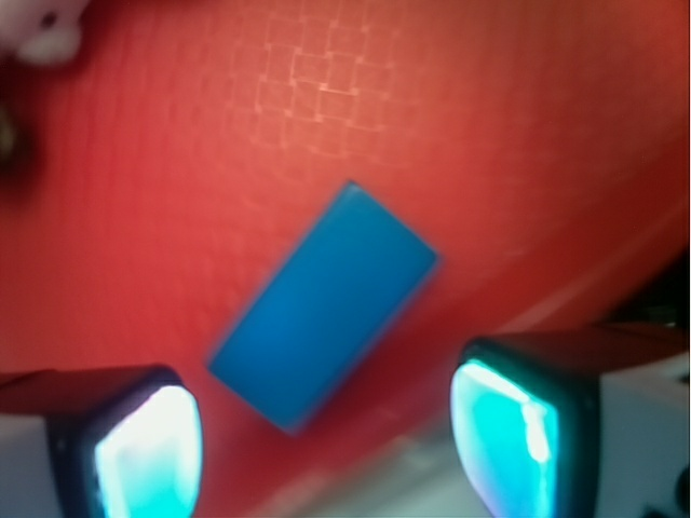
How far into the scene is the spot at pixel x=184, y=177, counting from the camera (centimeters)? 10.0 centimeters from the camera.
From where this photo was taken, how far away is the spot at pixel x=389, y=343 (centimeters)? It's 10.2 centimeters away.
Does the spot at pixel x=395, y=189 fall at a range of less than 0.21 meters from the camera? yes
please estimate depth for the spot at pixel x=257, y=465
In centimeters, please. Roughly 10.4 centimeters.
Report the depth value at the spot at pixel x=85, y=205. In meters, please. I'd say 0.104 meters.
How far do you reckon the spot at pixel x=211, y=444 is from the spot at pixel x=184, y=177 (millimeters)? Approximately 83 millimeters.
